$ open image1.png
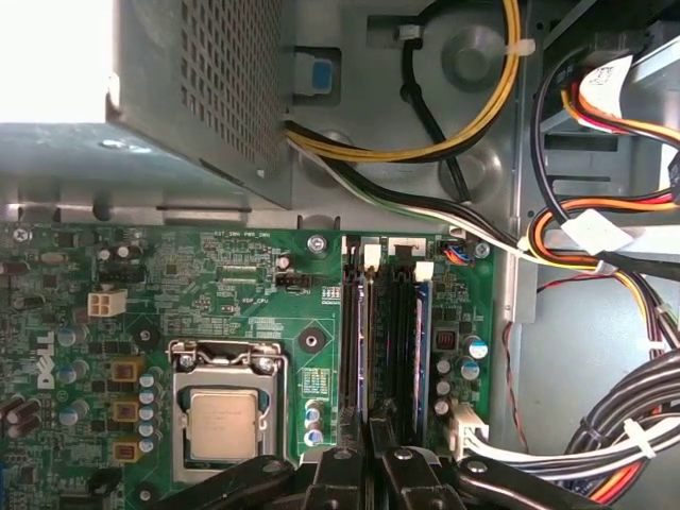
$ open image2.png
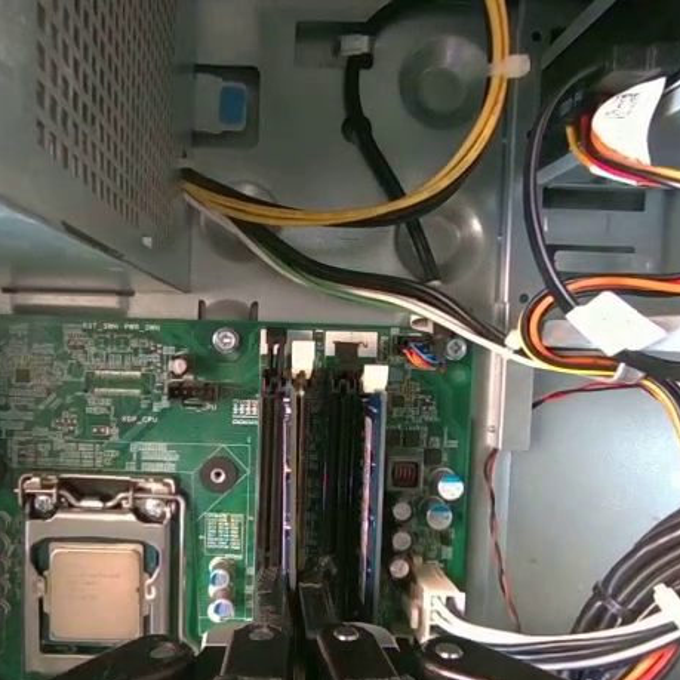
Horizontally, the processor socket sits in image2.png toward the left.
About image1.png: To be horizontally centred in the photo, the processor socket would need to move right.
